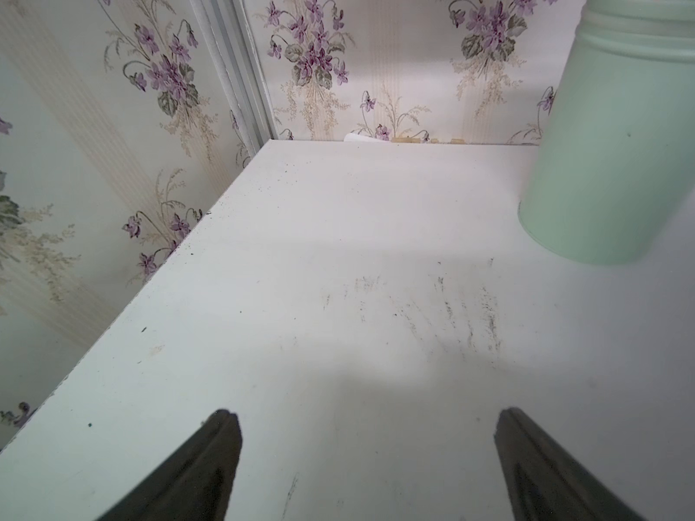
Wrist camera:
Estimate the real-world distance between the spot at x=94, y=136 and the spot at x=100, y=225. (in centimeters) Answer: 7.3 centimeters
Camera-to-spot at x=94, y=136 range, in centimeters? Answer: 27.7 centimeters
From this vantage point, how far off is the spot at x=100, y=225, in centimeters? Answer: 28.8 centimeters
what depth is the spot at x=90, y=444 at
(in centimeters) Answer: 19.2 centimeters
